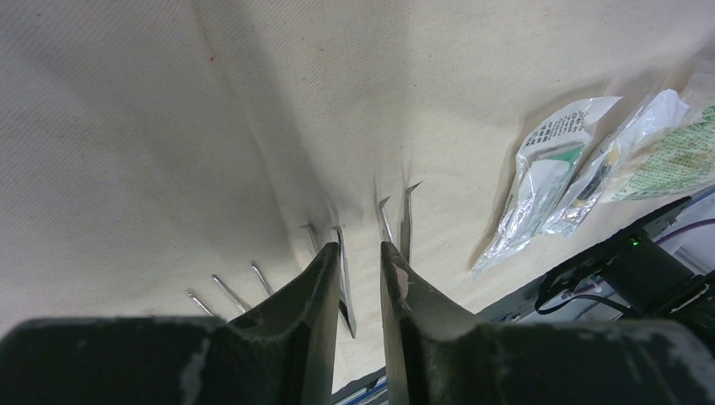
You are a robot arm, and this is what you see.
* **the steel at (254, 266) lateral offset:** 40 mm to the left.
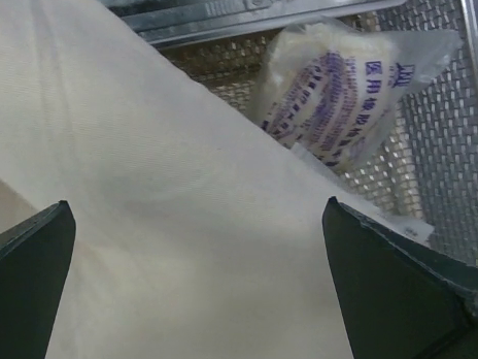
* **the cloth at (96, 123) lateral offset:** 44 mm to the left.
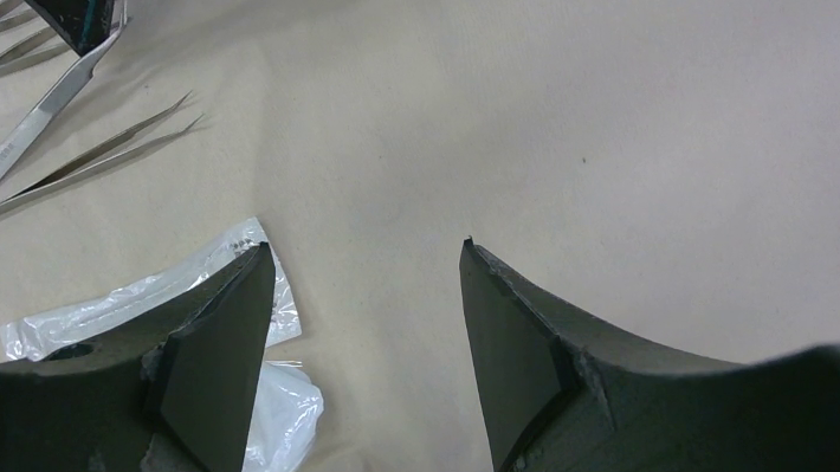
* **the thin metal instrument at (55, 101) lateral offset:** 155 mm to the left.
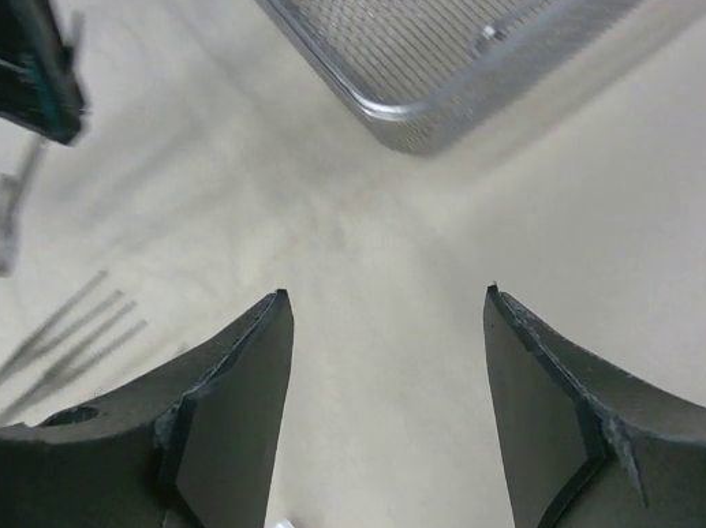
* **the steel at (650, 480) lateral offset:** 25 mm to the right.
